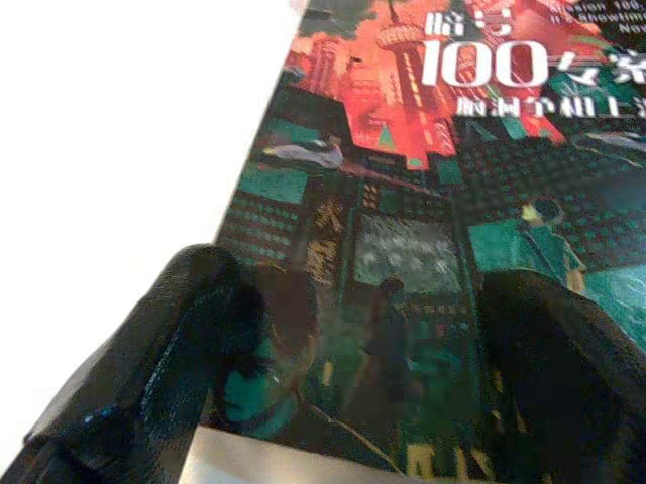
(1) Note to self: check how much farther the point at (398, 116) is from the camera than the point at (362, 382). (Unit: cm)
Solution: 4.1 centimetres
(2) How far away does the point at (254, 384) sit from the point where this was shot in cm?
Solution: 9.2 centimetres
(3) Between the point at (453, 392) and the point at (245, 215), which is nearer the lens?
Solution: the point at (453, 392)
